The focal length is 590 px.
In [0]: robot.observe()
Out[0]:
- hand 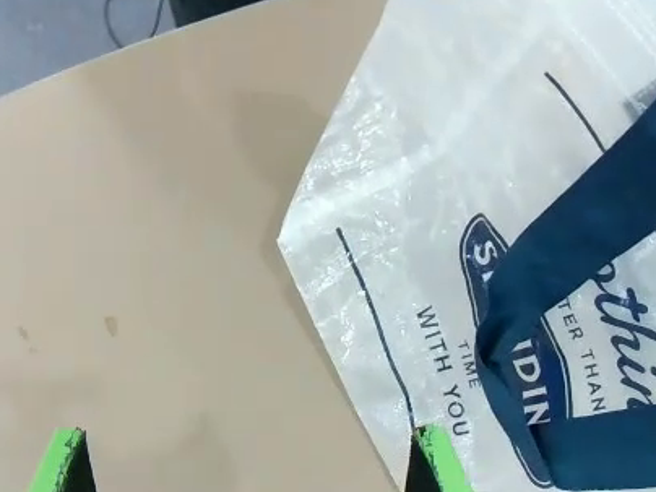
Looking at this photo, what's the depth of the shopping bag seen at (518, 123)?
24.5 centimetres

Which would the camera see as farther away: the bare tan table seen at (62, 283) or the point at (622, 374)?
the bare tan table seen at (62, 283)

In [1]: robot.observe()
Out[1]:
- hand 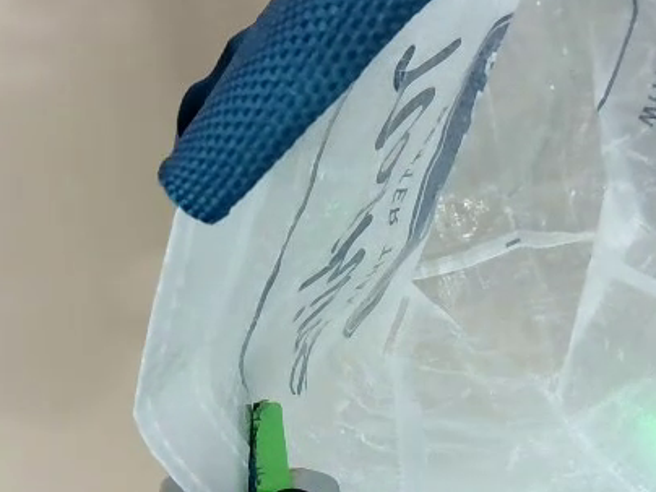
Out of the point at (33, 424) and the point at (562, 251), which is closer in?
the point at (562, 251)

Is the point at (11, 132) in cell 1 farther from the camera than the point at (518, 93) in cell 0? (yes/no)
yes

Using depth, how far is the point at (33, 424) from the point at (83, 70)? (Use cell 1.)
24.7 centimetres

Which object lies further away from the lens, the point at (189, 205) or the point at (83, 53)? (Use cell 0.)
the point at (83, 53)

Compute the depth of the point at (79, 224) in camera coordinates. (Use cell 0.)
37.3 centimetres

